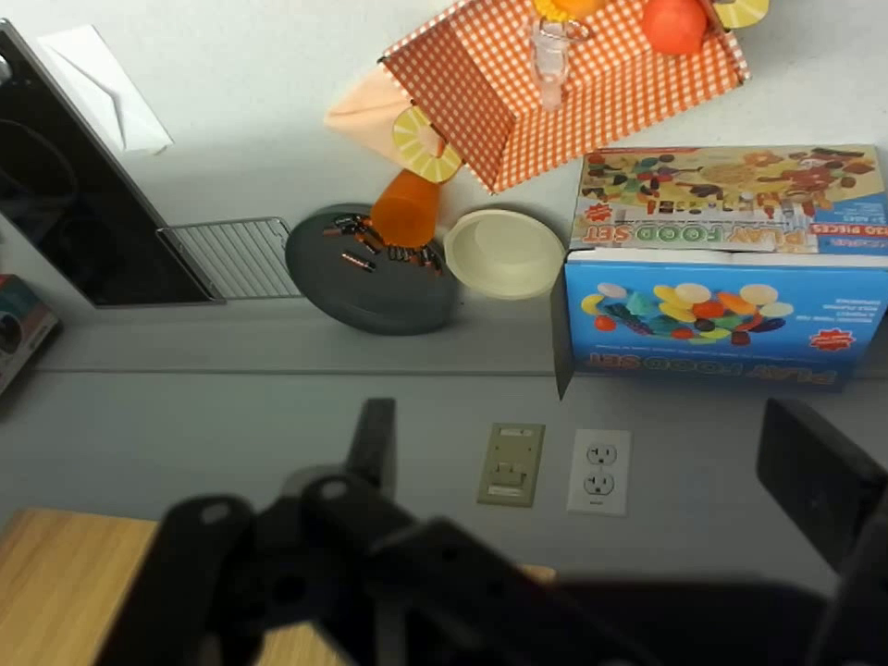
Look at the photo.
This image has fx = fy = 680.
How long do you think the outlet at (x=599, y=472) is, in inches? Answer: 4.2
Tell me how wide the outlet at (x=599, y=472) is. (Unit: inches) Answer: 2.7
How far away from the viewer does the outlet at (x=599, y=472) sit, in inches? Answer: 32.4
Who is nearer to the camera, the cabinet at (x=73, y=565) or the worktop at (x=248, y=111)? Answer: cabinet
